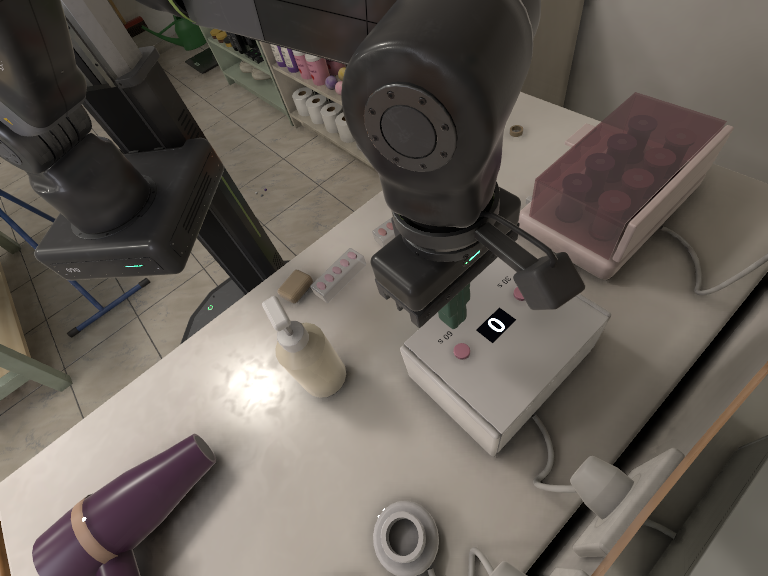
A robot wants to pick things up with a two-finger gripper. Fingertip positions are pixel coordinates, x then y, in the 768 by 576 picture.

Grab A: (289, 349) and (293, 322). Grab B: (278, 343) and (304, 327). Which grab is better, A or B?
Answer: B

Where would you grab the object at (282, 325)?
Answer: [[269, 335], [302, 315]]

